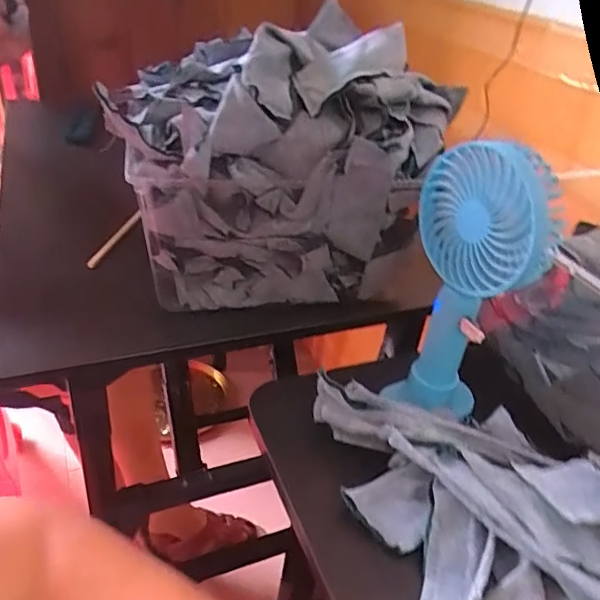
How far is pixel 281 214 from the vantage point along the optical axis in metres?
0.482

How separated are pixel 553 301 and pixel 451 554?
0.244 meters

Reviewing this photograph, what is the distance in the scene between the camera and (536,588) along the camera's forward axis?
311 millimetres

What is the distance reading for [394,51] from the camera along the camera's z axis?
1.591 feet

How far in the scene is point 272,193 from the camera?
46.3 centimetres

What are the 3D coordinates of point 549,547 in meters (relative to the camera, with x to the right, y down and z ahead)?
(0.143, 0.142, 0.315)

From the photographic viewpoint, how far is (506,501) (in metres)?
0.334

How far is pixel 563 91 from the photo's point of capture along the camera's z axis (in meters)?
0.701

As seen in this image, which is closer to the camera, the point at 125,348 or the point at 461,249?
the point at 461,249

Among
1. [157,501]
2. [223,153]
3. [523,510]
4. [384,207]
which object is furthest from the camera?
[157,501]

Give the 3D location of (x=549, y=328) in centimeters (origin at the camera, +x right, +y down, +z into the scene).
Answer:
(21.7, 2.5, 47.7)

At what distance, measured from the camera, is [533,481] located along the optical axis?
1.125 ft

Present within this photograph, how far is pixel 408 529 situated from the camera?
36.1cm

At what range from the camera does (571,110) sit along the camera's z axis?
27.89 inches

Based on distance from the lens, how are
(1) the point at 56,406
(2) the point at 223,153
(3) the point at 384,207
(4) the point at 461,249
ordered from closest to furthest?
1. (4) the point at 461,249
2. (2) the point at 223,153
3. (3) the point at 384,207
4. (1) the point at 56,406

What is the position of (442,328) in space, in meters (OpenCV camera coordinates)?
(0.109, 0.022, 0.421)

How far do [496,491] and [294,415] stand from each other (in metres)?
0.175

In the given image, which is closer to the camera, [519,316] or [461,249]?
[461,249]

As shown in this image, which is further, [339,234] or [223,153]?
[339,234]

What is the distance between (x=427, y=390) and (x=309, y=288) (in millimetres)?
167

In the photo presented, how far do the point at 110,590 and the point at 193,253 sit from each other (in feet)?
0.989

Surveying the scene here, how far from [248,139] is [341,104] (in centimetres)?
7.9

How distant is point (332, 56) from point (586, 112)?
0.423m
